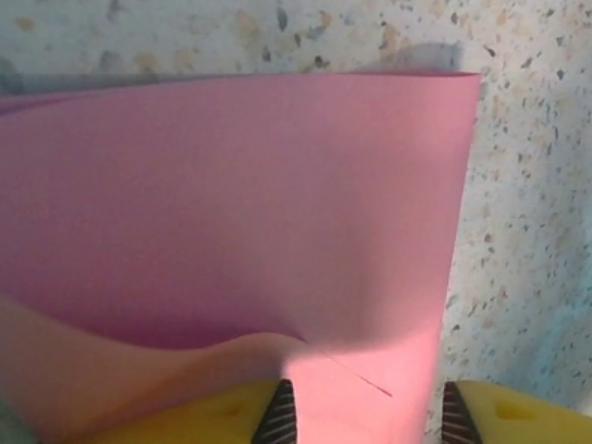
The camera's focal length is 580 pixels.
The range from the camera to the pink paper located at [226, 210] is 7 cm.
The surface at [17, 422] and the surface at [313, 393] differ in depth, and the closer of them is the surface at [17, 422].
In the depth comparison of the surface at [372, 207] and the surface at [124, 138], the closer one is the surface at [124, 138].
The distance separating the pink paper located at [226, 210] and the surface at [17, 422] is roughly 3 cm.
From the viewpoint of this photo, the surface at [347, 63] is 8 cm away.
